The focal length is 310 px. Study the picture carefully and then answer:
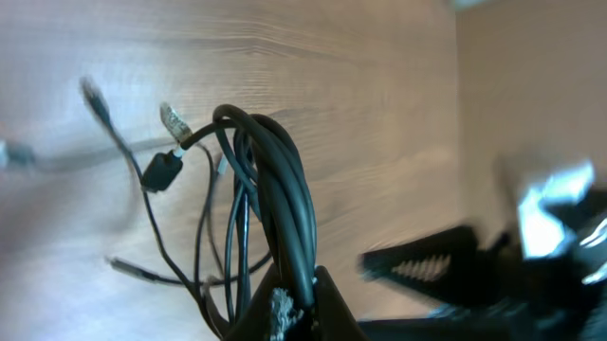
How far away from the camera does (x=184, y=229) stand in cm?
38.4

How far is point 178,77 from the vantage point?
37.2cm

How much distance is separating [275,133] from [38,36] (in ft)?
1.07

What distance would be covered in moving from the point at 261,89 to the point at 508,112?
0.66 m

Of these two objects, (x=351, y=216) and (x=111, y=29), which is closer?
(x=111, y=29)

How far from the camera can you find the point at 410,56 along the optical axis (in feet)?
2.27

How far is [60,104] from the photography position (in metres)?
0.30

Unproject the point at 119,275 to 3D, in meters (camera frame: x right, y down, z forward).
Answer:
(-0.205, 0.116, 0.340)

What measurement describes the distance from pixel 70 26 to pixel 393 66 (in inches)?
21.72

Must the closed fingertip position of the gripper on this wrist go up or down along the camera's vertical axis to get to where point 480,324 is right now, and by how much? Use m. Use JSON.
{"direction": "down", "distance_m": 0.036}

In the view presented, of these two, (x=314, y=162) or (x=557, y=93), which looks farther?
(x=557, y=93)

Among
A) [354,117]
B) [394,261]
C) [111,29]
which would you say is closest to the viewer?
[394,261]

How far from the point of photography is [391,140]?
0.66 metres

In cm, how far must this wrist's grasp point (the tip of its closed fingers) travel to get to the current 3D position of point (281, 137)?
4.6

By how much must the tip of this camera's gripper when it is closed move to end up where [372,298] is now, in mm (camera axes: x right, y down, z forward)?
(142, 232, 543)

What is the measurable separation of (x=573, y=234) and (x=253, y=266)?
15.41 inches

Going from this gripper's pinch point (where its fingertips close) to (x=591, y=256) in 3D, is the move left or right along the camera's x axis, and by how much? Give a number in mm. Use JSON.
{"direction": "right", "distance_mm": 119}

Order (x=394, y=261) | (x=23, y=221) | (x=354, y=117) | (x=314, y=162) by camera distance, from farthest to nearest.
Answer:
(x=354, y=117) → (x=314, y=162) → (x=23, y=221) → (x=394, y=261)

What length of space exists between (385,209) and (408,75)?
1.004ft

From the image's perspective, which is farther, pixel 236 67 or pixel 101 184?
pixel 236 67

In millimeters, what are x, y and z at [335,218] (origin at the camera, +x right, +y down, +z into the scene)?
(56, 85, 557)

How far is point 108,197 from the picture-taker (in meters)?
0.33

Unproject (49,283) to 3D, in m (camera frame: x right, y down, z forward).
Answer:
(-0.251, 0.111, 0.301)

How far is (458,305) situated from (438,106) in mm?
678

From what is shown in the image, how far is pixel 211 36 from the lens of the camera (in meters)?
0.40

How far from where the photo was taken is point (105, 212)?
0.33m

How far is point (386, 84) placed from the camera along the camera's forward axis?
64.0 centimetres
